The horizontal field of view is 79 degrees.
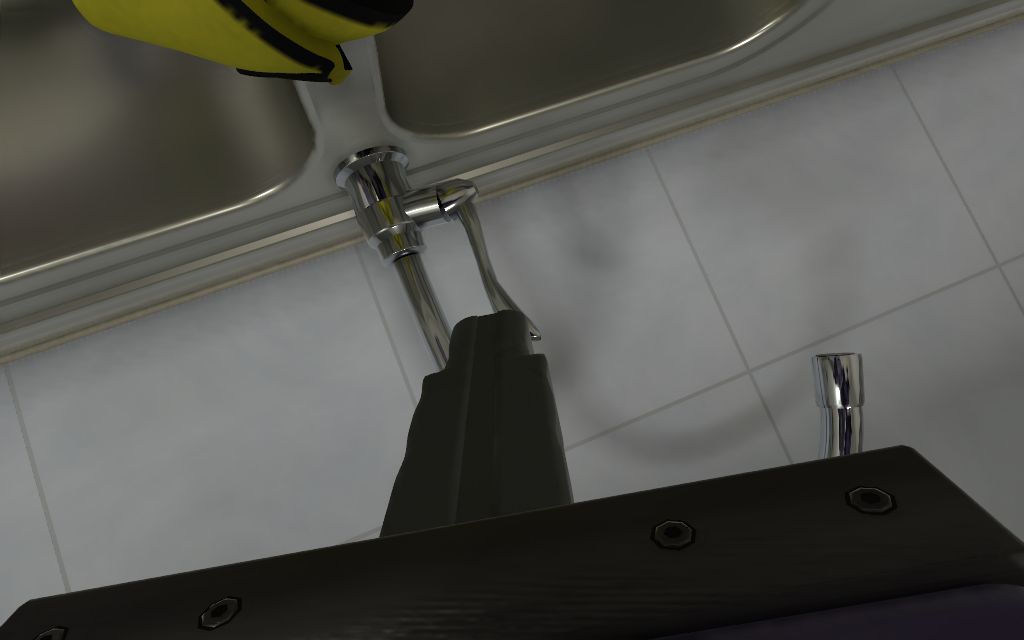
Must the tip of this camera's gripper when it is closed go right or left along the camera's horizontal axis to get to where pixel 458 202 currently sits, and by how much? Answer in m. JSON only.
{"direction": "left", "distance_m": 0.025}

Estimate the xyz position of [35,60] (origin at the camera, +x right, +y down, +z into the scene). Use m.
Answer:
(-0.272, -0.148, 0.354)

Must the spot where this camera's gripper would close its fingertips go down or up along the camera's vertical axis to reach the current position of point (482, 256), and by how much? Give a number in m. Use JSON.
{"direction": "up", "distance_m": 0.045}

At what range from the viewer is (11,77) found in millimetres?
351

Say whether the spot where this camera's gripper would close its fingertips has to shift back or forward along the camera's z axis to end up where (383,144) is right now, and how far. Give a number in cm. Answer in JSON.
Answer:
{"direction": "forward", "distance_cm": 16.7}

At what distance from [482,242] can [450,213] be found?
25mm

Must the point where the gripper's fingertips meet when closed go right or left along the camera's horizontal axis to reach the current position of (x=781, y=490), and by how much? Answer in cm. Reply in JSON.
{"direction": "right", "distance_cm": 3.5}

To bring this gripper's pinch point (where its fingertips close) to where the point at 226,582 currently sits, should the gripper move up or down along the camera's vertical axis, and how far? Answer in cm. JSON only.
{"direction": "down", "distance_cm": 2.2}

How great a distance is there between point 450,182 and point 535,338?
0.101m

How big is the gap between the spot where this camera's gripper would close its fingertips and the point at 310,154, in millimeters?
211

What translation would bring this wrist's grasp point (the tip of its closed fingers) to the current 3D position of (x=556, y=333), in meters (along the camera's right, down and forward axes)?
(0.038, 0.001, 0.276)

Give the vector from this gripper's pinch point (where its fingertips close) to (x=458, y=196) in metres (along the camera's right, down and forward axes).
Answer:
(-0.025, -0.078, 0.162)

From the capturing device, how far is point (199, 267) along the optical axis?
39.6 centimetres

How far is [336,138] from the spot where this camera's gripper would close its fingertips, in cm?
19.7

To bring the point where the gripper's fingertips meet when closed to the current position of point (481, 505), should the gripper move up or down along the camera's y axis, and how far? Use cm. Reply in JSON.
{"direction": "down", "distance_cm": 2.0}

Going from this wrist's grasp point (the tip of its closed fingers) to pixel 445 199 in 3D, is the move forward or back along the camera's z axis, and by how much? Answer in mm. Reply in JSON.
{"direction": "forward", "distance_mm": 161}

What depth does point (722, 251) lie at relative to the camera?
49.0 centimetres

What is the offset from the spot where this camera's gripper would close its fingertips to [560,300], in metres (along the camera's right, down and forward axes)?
(0.041, -0.024, 0.281)

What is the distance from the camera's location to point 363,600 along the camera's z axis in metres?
0.066
